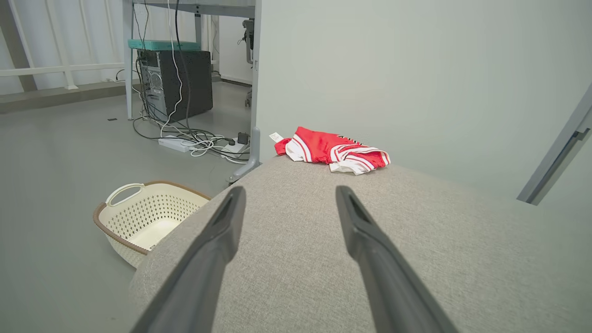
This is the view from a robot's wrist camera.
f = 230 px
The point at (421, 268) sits 253 mm from the camera.
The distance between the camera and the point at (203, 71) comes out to 1806 mm.
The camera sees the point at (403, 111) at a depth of 731 mm.
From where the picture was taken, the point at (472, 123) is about 660 mm away.
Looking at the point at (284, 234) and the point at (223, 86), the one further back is the point at (223, 86).
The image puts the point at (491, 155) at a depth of 669 mm.
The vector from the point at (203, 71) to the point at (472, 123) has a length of 1841 mm.
